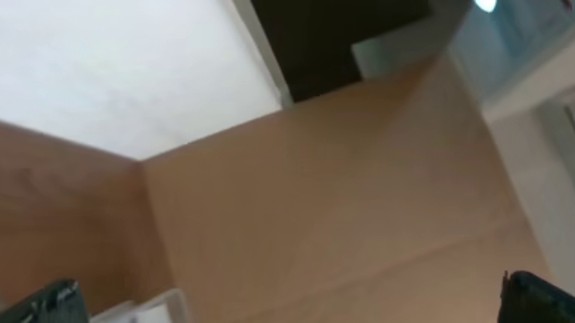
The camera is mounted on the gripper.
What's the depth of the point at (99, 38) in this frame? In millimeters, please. ~553 mm
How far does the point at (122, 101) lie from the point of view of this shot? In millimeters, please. ~771 mm
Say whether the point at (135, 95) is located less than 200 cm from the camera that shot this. yep
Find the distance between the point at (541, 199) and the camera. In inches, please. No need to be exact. ~140 in
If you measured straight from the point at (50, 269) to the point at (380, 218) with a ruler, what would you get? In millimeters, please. ~678 mm
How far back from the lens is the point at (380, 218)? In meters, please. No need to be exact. ~1.10 m
